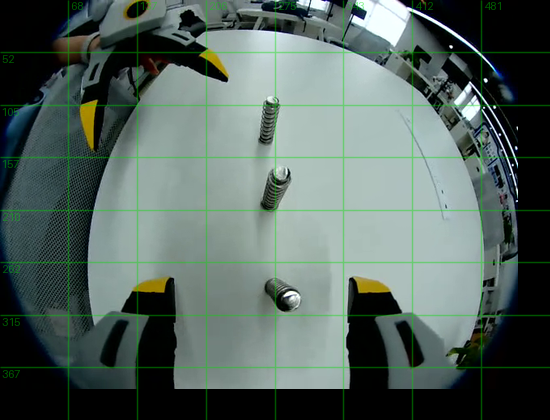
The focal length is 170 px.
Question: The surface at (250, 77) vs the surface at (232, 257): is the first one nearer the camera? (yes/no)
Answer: No

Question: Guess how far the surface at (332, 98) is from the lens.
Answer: 24.8cm

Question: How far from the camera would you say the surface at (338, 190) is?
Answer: 17.9cm

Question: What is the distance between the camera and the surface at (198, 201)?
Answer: 15.8cm

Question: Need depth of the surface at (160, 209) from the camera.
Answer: 15.1cm

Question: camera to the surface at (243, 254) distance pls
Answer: 14.5cm

